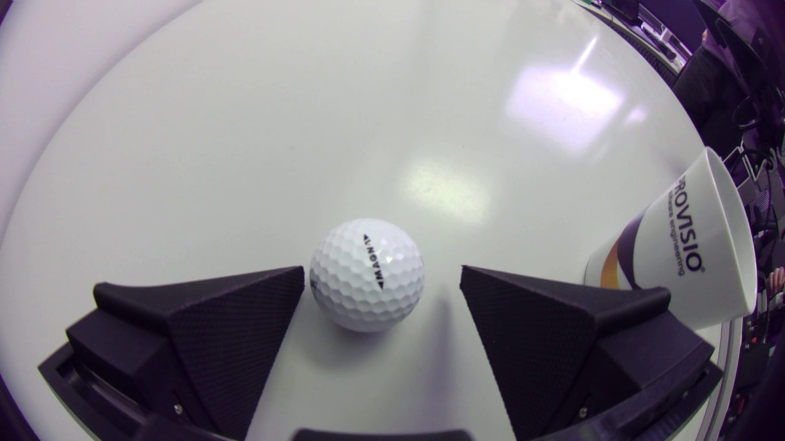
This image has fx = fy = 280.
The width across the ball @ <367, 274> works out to 4.0 centimeters.
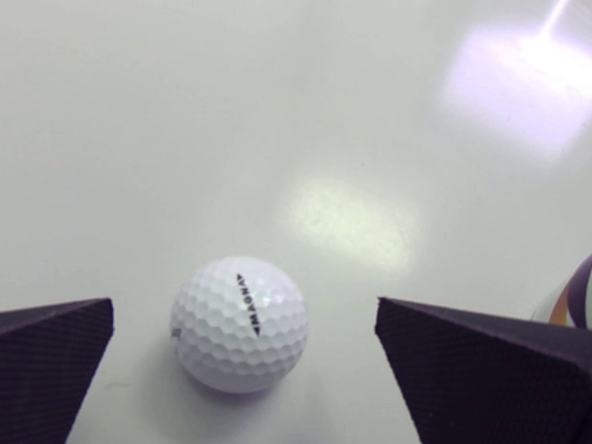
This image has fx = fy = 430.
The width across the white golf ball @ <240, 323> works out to 4.1 centimeters.
